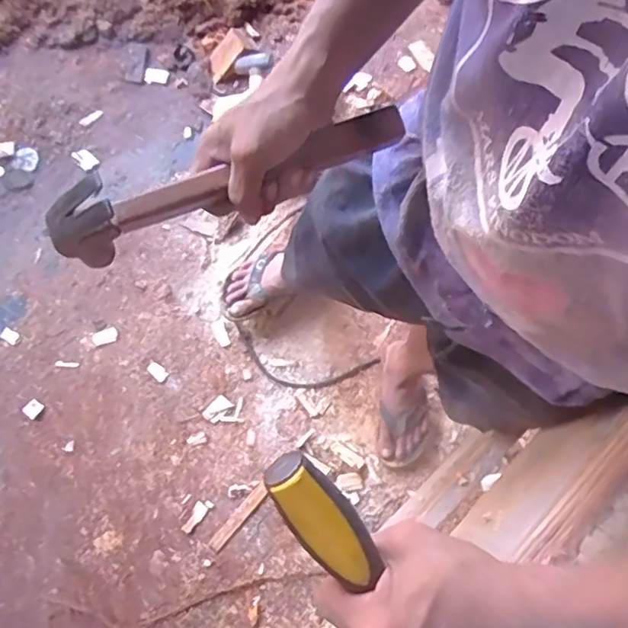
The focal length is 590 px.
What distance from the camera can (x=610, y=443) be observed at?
0.483 meters

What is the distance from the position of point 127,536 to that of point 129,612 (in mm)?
143

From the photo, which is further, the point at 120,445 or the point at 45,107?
the point at 45,107

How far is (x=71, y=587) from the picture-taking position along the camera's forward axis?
1.163 meters

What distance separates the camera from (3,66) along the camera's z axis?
57.88 inches

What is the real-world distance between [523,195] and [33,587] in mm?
1252

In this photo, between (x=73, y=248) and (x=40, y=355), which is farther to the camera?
(x=40, y=355)

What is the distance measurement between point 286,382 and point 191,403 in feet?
0.690

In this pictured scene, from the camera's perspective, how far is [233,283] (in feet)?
4.087

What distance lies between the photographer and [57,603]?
1.152 metres

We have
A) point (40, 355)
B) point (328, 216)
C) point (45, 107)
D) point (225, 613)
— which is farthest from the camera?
point (45, 107)

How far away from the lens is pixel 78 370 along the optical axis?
127.2cm

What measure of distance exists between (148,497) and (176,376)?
25.7cm

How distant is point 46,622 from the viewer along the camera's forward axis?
3.755ft

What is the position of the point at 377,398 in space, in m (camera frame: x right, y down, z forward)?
(0.137, 0.182, 1.264)

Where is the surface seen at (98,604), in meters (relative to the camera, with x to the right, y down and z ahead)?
(-0.425, 0.575, 1.159)

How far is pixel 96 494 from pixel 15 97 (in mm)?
1001

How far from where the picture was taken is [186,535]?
1197 millimetres

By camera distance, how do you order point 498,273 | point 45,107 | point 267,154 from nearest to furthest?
point 498,273 → point 267,154 → point 45,107

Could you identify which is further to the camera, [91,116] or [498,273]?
[91,116]

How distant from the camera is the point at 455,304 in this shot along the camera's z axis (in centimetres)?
50.8

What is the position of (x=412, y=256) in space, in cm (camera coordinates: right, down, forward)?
(8.8, -5.2, 52.5)

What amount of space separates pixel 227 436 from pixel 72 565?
395 millimetres
